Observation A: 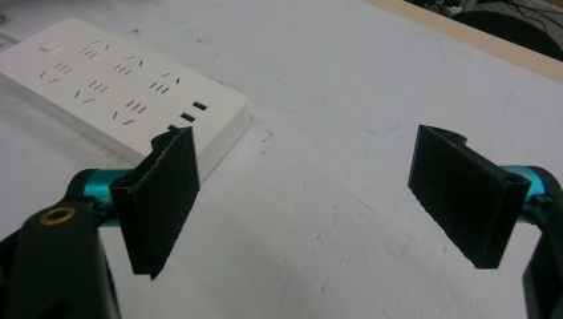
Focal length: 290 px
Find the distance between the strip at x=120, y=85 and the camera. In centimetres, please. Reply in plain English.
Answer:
It's 23.3 cm away.
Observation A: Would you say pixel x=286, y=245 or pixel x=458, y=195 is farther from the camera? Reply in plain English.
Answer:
It's pixel x=286, y=245.
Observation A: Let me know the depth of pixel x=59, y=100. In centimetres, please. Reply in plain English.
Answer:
The depth is 22.1 cm.
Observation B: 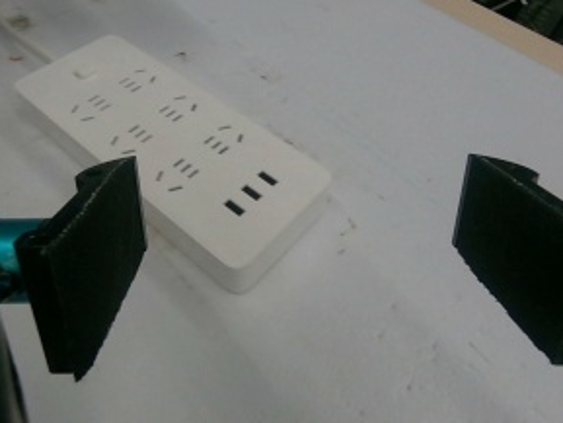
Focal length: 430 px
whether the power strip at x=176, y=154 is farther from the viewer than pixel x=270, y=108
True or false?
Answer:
False
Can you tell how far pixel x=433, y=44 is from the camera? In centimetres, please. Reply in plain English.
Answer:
About 38.9 cm.
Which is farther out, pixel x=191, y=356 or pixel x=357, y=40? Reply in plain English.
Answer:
Pixel x=357, y=40.
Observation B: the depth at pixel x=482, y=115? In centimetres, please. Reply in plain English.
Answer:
Roughly 33.4 cm.
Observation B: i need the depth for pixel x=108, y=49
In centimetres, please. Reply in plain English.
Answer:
It's about 30.7 cm away.
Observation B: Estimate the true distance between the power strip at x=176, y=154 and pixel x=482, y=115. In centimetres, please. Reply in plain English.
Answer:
Looks like 23.8 cm.
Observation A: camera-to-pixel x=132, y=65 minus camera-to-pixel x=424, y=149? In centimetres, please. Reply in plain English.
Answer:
It's 14.5 cm deeper.
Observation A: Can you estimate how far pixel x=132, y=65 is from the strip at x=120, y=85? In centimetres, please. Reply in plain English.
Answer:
Looks like 2.5 cm.
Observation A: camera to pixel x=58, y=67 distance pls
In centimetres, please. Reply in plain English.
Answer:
Pixel x=58, y=67 sits about 24.2 cm away.
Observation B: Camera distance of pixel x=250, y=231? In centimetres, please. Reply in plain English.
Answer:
Depth: 22.4 cm.
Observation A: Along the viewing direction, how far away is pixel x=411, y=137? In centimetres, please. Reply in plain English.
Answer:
Roughly 25.4 cm.
